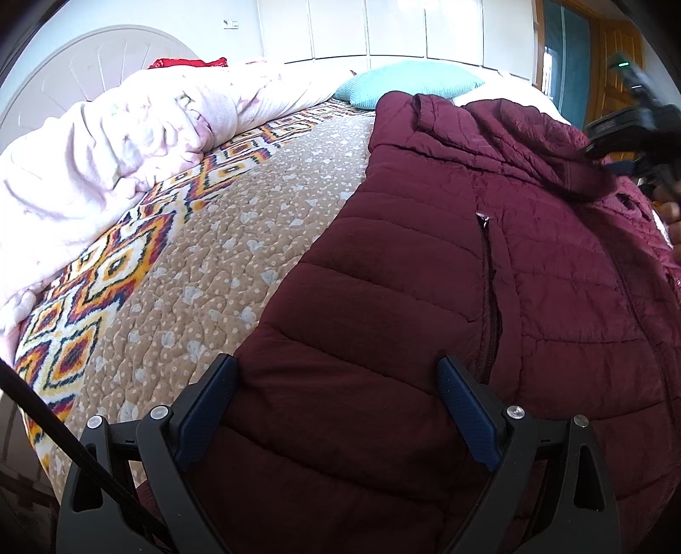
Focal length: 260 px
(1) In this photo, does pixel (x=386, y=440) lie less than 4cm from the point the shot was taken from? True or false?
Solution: false
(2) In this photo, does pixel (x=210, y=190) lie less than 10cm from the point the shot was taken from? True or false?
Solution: false
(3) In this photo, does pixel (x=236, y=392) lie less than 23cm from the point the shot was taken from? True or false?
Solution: true
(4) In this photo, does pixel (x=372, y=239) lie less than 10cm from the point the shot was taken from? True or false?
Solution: false
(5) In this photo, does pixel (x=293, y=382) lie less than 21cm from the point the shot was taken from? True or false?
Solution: true
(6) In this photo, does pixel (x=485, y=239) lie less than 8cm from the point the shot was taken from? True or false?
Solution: false
